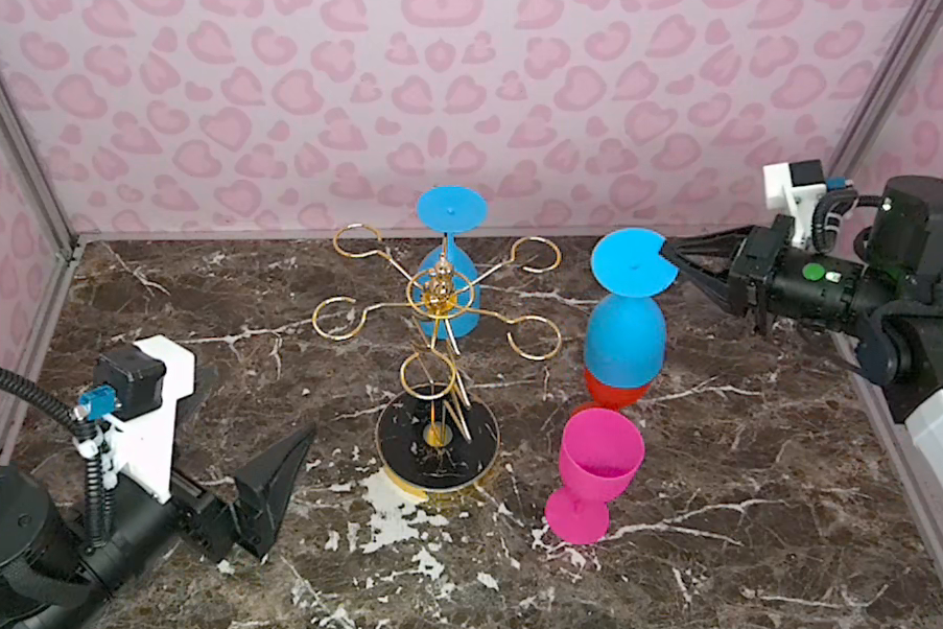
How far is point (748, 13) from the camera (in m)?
0.992
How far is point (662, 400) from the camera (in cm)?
103.3
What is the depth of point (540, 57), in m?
1.040
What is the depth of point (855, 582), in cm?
88.0
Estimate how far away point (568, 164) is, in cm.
117.6
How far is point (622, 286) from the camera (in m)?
0.693
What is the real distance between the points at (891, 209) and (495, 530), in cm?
54.6
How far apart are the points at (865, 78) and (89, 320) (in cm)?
113.4
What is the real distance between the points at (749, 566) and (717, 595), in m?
0.054
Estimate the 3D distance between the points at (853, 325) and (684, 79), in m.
0.569
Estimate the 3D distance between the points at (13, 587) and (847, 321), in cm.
58.7
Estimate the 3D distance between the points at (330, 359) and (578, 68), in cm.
51.9
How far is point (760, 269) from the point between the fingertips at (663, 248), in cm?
10.8
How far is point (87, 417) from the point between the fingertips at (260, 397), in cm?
15.4
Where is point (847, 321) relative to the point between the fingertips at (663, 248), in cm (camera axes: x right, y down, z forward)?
10.6, 6.3, -10.3
